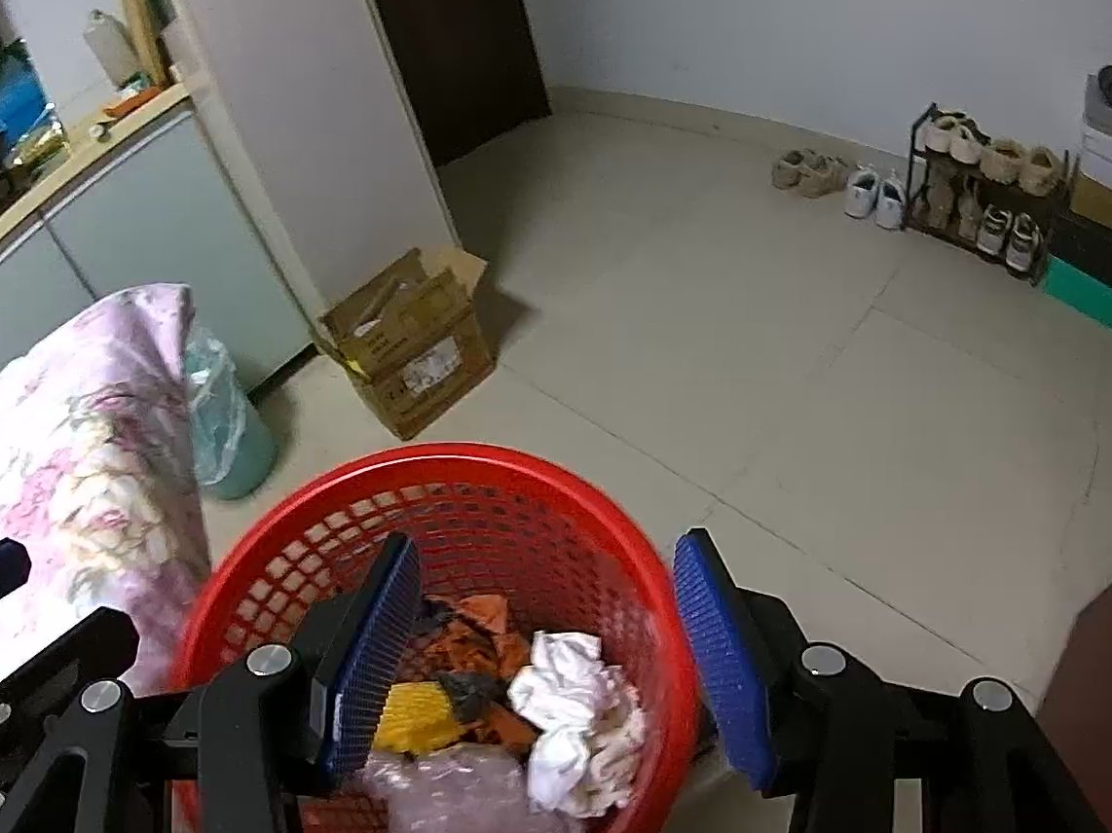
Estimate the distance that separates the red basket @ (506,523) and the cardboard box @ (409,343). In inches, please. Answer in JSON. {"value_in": 34.6}
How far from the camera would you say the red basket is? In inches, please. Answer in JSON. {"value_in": 10.2}
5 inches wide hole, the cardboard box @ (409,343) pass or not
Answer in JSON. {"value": false}
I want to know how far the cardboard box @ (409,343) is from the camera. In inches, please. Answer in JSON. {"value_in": 42.9}
